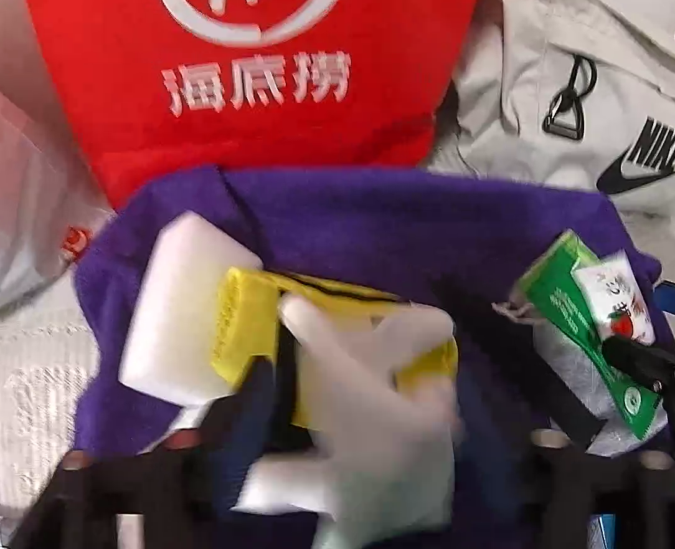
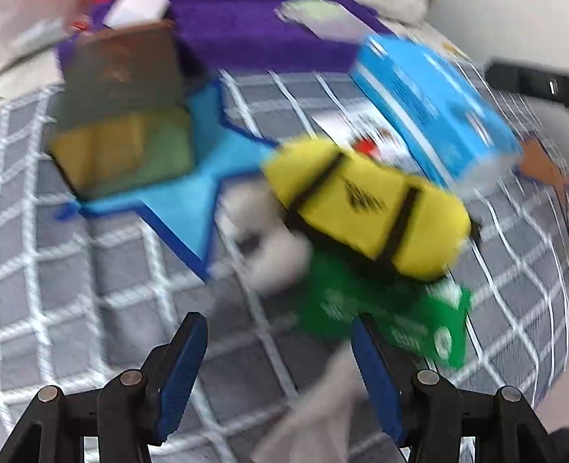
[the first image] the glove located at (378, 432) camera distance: 4.7 inches.
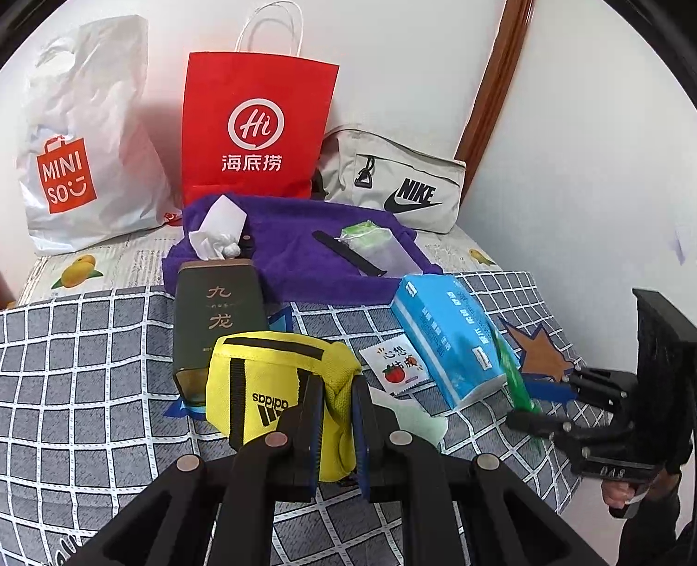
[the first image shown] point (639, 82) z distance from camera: 7.6 inches.
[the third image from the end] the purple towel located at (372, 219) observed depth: 9.2 inches.
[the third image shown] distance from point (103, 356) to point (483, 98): 37.7 inches.
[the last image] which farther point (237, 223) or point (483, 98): Point (483, 98).
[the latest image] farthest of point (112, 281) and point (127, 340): Point (112, 281).
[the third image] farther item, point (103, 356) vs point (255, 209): Point (255, 209).
